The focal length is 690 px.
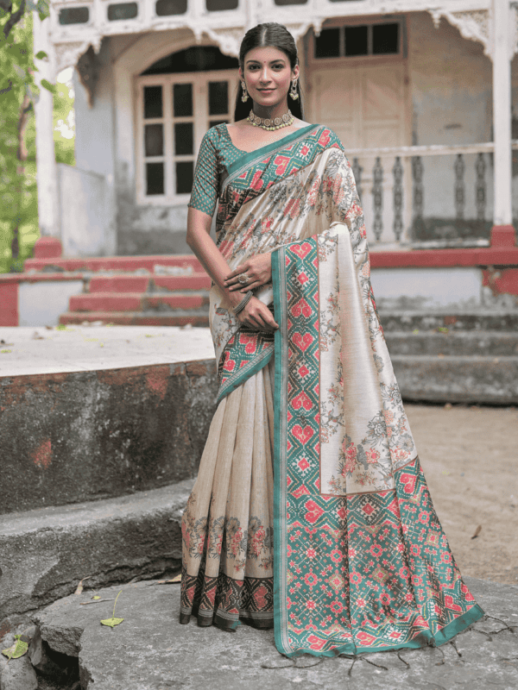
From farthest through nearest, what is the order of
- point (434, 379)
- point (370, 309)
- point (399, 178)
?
point (399, 178)
point (434, 379)
point (370, 309)

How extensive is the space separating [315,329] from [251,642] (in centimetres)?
89

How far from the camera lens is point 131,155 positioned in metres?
8.85

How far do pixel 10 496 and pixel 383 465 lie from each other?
1413 mm

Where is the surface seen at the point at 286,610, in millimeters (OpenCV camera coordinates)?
(75, 730, 1888)

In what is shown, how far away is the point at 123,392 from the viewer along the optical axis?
8.90 ft

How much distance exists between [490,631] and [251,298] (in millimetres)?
1164

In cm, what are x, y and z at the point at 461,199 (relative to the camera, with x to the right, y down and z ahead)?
(214, -154, 726)

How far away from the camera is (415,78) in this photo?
26.6 feet

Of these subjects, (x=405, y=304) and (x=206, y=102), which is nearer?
(x=405, y=304)

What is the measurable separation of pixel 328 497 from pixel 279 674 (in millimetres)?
471

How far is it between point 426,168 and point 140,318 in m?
3.93

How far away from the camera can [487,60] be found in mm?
7938

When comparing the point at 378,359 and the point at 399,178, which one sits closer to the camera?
the point at 378,359

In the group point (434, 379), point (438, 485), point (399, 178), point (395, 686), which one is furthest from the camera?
point (399, 178)

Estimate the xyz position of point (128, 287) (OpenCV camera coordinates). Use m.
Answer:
(-1.38, -0.61, 7.26)

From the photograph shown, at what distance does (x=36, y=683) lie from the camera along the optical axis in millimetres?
2201

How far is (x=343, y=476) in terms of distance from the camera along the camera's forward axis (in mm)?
1936

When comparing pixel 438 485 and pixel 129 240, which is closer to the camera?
pixel 438 485

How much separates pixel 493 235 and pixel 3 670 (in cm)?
592

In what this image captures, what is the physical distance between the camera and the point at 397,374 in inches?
243

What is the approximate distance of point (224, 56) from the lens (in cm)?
874

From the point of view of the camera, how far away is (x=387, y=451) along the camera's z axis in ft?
6.33
